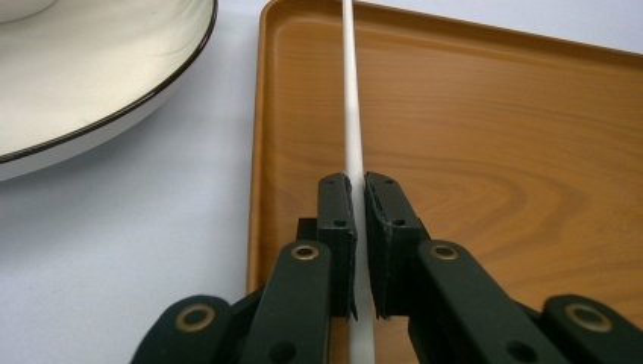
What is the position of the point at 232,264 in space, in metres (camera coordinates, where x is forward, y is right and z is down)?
(0.106, -0.029, 0.027)

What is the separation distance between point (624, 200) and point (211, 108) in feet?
0.67

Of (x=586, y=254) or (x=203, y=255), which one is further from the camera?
(x=586, y=254)

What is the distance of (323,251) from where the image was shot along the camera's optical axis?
70 millimetres

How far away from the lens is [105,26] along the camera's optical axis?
14.5 cm

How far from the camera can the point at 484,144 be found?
163 mm

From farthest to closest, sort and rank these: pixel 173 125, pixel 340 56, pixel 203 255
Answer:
pixel 340 56 → pixel 173 125 → pixel 203 255

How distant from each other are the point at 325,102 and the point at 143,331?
4.47 inches

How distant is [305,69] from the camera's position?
165mm

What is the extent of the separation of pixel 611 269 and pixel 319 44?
0.17 m

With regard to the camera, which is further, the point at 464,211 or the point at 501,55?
the point at 501,55

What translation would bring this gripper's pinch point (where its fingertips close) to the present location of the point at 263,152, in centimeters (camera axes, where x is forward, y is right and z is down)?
(1.2, -3.2, -1.9)

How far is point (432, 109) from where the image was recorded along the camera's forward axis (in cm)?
16.9

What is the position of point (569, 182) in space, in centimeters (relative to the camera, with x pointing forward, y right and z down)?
(16.1, 12.2, 0.0)

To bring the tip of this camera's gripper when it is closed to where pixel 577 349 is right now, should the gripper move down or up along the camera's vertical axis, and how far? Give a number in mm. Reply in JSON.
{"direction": "down", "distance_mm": 18}

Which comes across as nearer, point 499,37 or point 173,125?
point 173,125

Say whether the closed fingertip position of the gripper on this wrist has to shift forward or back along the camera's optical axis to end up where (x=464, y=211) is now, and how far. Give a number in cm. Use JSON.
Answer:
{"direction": "forward", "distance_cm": 2.2}

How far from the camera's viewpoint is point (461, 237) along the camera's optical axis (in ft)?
0.42

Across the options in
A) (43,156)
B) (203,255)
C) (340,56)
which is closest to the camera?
(43,156)

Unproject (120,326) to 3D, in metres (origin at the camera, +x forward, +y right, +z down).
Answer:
(0.090, -0.056, 0.040)

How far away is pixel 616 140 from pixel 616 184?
41mm

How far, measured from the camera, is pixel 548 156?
16.9cm

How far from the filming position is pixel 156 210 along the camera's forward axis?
4.36 inches

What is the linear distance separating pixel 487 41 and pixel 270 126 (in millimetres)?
171

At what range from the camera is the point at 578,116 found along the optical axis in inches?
7.81

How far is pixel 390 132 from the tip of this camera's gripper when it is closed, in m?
0.05

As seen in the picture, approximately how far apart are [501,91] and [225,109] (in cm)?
15.9
